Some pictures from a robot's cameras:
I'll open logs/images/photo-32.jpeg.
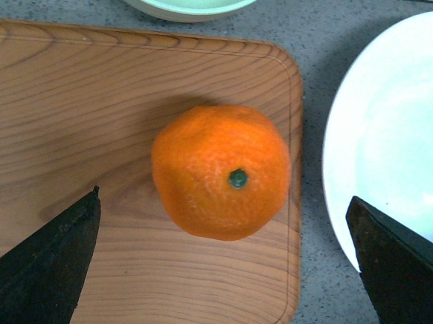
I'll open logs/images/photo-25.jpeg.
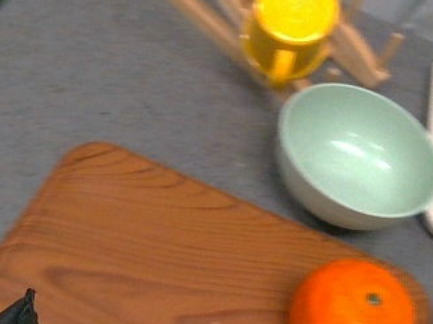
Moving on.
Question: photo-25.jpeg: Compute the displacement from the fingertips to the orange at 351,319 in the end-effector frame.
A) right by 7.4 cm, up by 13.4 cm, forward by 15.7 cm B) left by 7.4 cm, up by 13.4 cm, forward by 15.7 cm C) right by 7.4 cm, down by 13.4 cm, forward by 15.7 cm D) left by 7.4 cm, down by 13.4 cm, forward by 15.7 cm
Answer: C) right by 7.4 cm, down by 13.4 cm, forward by 15.7 cm

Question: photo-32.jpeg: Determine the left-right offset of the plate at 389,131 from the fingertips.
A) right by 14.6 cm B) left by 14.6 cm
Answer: A) right by 14.6 cm

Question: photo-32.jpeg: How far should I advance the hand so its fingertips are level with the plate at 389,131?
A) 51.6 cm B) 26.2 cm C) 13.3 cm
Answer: C) 13.3 cm

